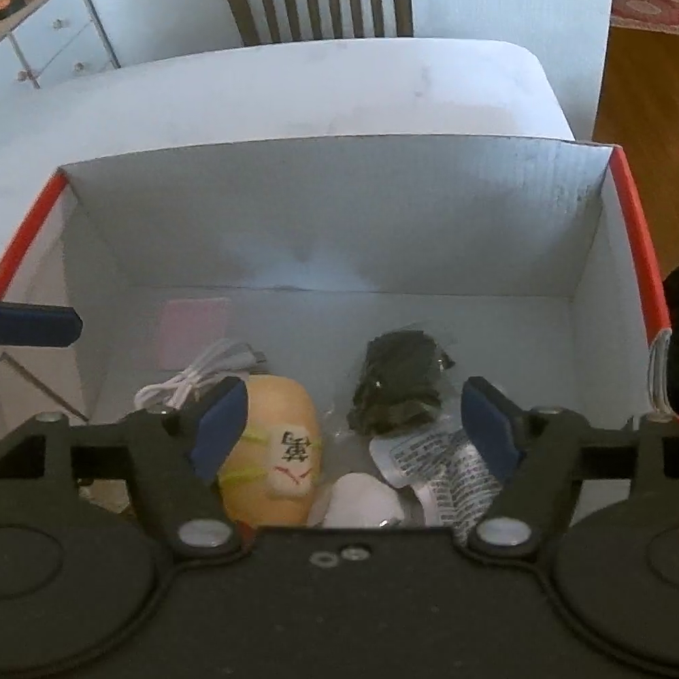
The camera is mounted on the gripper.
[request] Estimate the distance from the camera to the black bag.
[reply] 232 mm
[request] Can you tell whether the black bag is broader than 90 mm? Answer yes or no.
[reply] no
